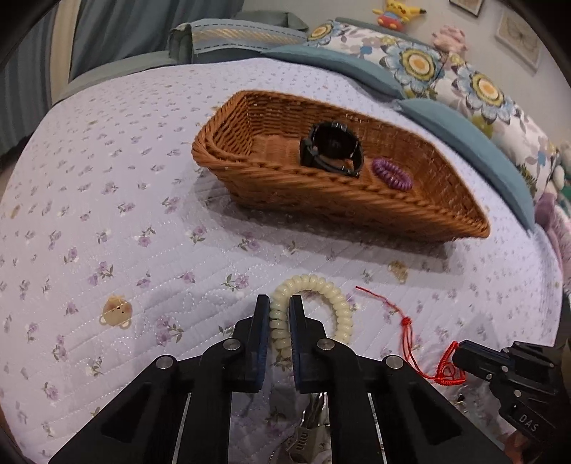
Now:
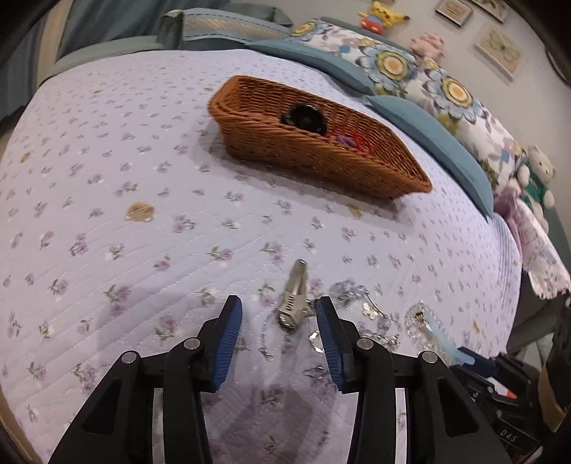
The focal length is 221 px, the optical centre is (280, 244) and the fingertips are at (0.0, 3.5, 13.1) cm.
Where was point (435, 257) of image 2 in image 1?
[485, 312]
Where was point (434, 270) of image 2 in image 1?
[483, 331]
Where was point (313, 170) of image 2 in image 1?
[347, 218]
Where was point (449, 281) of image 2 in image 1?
[497, 339]
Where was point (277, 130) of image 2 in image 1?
[290, 180]
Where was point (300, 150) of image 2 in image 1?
[326, 199]
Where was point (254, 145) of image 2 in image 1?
[264, 195]
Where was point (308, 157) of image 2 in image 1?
[338, 205]
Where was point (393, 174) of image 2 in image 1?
[448, 223]
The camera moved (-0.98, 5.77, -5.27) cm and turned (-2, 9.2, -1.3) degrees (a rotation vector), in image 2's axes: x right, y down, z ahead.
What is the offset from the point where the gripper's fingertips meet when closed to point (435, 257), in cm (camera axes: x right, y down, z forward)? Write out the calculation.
Match in image 1: (485, 312)
Lens distortion: too large to triangulate
Depth by eye ≈ 25.1 cm
Right of the camera ≈ 21.4 cm
Down from the camera ≈ 1.9 cm
Offset = (right, down, depth) - fingertips = (21.4, 1.9, 25.1) - (0.0, 3.5, 13.1) = (21.4, -1.6, 12.0) cm
Between the fingers? no
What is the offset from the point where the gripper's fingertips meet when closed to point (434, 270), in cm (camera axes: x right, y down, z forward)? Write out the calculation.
Match in image 1: (483, 331)
Lens distortion: too large to triangulate
Depth by eye ≈ 23.3 cm
Right of the camera ≈ 19.8 cm
Down from the camera ≈ 3.4 cm
Offset = (right, down, depth) - fingertips = (19.8, 3.4, 23.3) - (0.0, 3.5, 13.1) = (19.8, -0.1, 10.2) cm
Between the fingers? no
